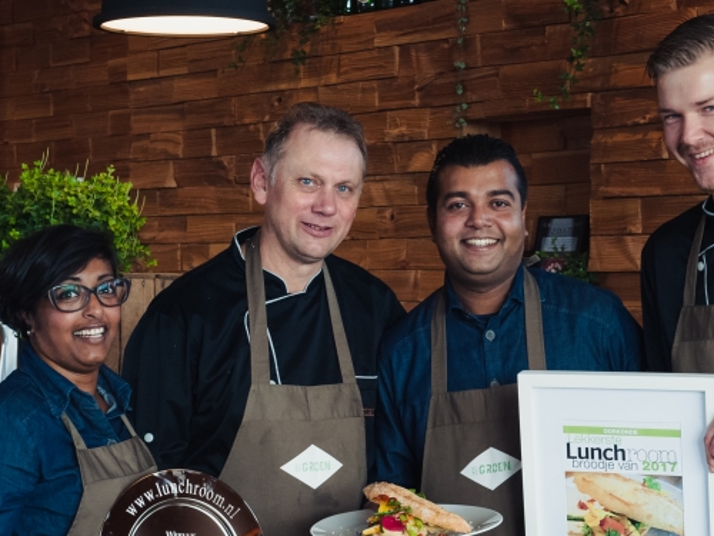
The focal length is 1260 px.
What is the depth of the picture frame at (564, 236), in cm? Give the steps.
Edges: (534, 235), (589, 235)
Physical span ≈ 22.1 cm
Span in the image = 589 − 534 = 55 px
Distance = focal length × physical span ÷ span in the image = 1260 × 22.1 ÷ 55 = 506.3 cm
